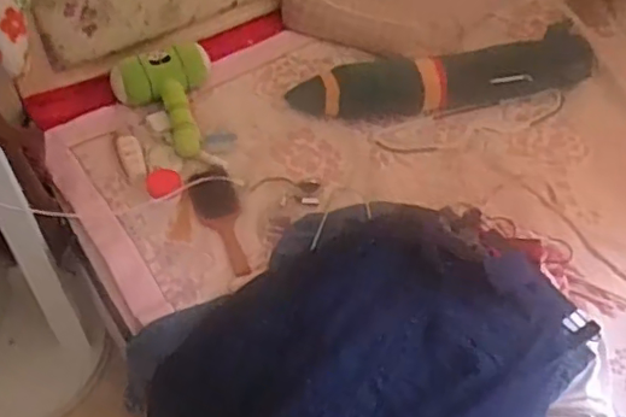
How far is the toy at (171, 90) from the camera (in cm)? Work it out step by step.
Endpoints: (184, 43), (184, 158)
True size ~ 22.2 cm
Size in pixels = 158 - 43 = 115 px
Focal length ~ 690 px
Distance = focal length * true size / size in pixels = 690 * 22.2 / 115 = 133.2 cm
